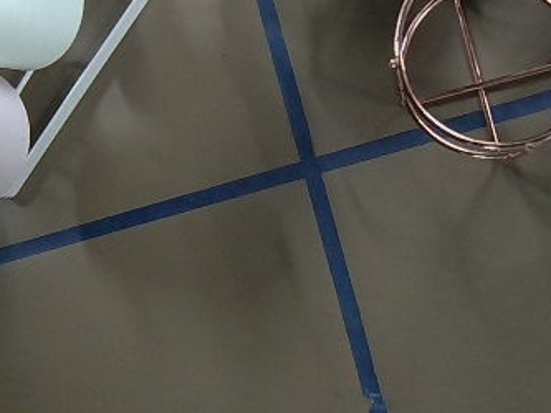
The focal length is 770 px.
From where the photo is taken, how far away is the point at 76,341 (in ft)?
1.54

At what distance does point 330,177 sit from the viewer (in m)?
0.44

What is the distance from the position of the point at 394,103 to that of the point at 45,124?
0.701 feet

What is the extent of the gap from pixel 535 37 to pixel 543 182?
0.08 metres

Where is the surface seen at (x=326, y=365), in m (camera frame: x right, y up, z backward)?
(0.029, -0.090, -0.440)

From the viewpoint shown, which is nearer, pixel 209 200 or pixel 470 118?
pixel 470 118

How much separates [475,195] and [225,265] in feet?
0.48

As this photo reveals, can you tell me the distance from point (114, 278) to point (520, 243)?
235mm

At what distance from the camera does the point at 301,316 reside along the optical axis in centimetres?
44.3

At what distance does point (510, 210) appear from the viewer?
42.1 centimetres

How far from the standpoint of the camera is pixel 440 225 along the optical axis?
428 millimetres

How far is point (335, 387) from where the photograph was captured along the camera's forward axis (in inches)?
17.28

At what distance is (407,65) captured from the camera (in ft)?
1.42

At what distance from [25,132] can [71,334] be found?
5.61 inches

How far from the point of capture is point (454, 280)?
0.43 metres

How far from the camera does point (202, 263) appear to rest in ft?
1.49

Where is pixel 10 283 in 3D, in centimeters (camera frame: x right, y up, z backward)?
(-16.3, -4.7, -47.9)

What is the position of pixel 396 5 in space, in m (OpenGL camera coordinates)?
(0.069, 0.115, -0.433)

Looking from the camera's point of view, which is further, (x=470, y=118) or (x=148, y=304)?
(x=148, y=304)

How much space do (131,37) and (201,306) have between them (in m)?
0.17

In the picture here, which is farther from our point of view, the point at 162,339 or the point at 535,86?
the point at 162,339
